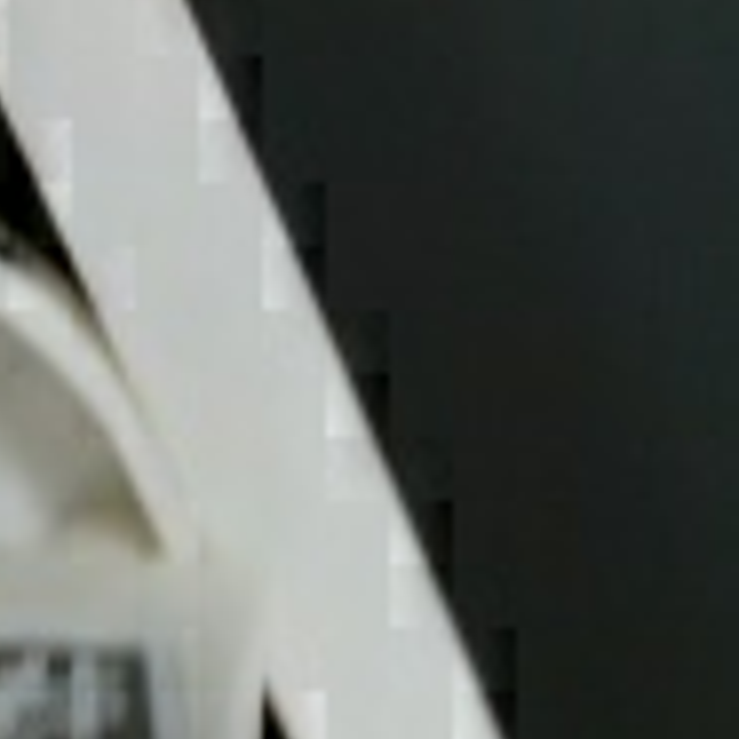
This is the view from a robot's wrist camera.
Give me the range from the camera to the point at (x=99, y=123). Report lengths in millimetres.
140 millimetres
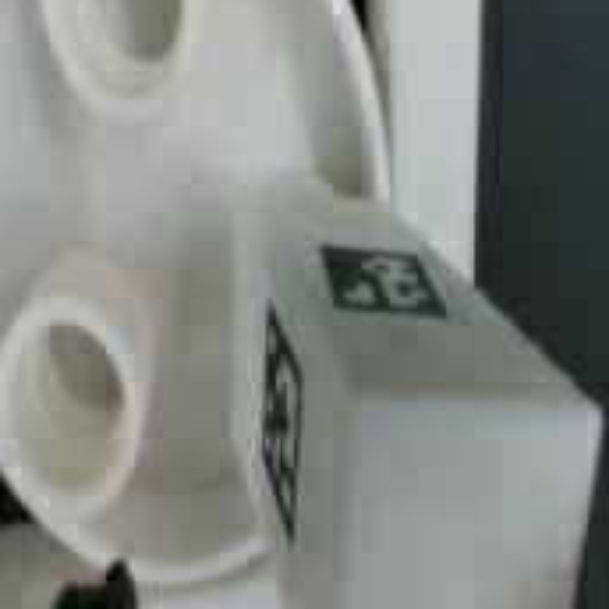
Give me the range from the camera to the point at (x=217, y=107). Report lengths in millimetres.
144 millimetres
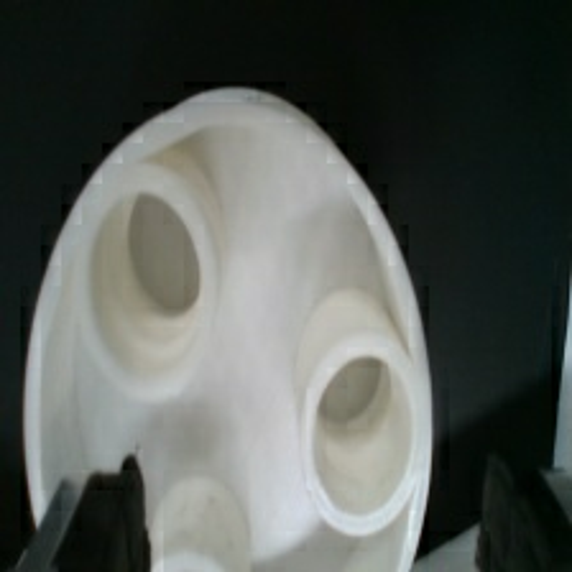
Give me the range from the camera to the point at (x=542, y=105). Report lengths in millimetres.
123 millimetres
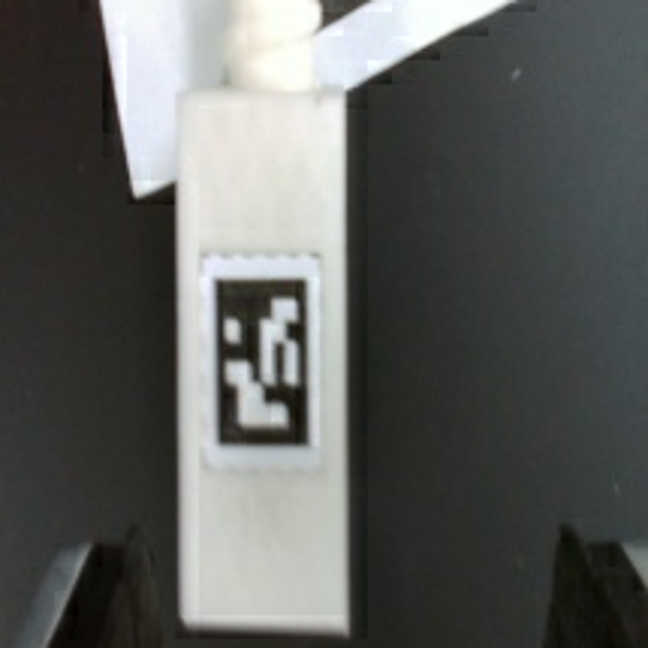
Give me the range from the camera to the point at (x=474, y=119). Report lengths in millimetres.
131 millimetres
